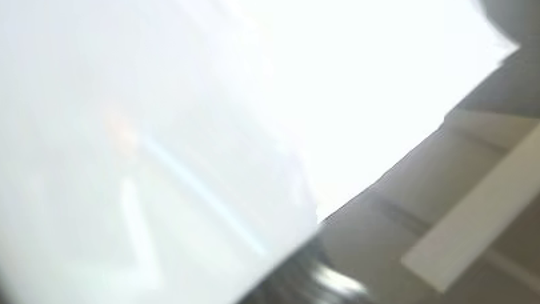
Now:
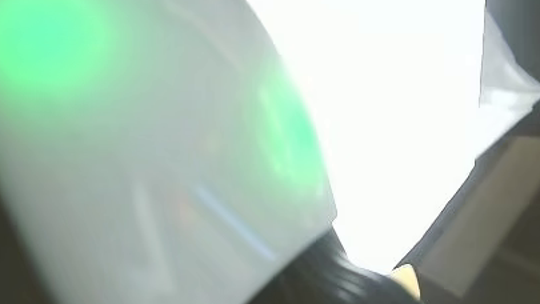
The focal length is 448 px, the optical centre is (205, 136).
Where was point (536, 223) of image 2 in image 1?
[531, 229]
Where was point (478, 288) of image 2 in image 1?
[463, 288]
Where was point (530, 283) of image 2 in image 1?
[517, 288]
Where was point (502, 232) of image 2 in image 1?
[494, 235]
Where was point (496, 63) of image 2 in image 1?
[466, 6]
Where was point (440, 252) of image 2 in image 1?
[430, 248]
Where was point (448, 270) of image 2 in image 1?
[433, 265]
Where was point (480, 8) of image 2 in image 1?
out of view
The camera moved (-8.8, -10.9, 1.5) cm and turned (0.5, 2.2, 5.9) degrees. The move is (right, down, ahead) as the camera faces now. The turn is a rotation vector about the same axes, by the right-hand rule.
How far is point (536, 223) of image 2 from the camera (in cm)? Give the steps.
Match in image 1: (531, 229)
Lens distortion: too large to triangulate
Depth ~ 191.2 cm
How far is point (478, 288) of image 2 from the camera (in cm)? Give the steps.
Match in image 1: (463, 288)
Lens distortion: too large to triangulate
Depth ~ 189.1 cm
